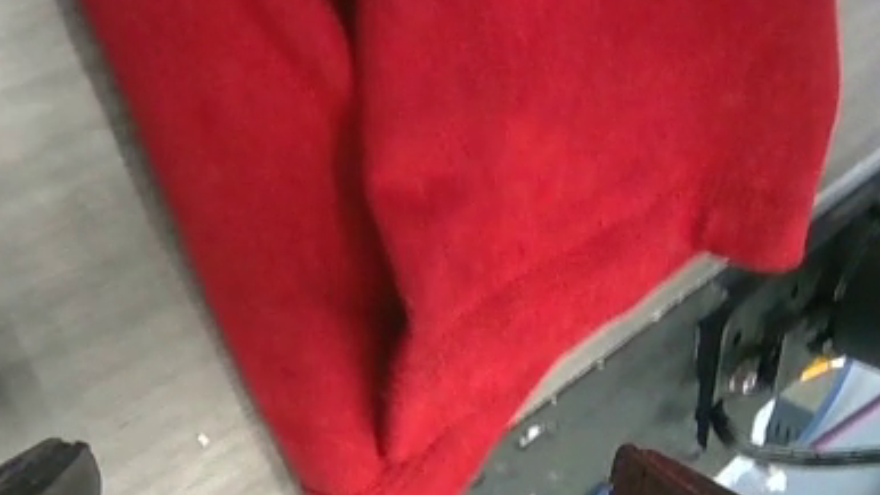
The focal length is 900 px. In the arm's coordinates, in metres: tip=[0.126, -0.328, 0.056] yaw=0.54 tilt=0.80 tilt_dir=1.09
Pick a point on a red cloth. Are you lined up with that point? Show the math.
Red cloth: at (463, 65)
Spot straight below the gripper: (210, 369)
Error right in the picture ≈ 0.051 m
Error up in the picture ≈ 0.054 m
Picture right, in the arm's axes = (cos(yaw), sin(yaw)) = (cos(0.54), sin(0.54)) = (0.858, 0.514)
Picture up, in the arm's axes = (-sin(yaw), cos(yaw)) = (-0.514, 0.858)
Move = error right × picture right + error up × picture up = 0.051 × (0.858, 0.514) + 0.054 × (-0.514, 0.858) = (0.016, 0.073) m
Target = tip + move = (0.126, -0.328) + (0.016, 0.073) = (0.142, -0.255) m
Distance to move = √(0.016² + 0.073²) = 0.075 m
Lined up (within 0.02 m)? 0.075 ≥ 0.02, so no
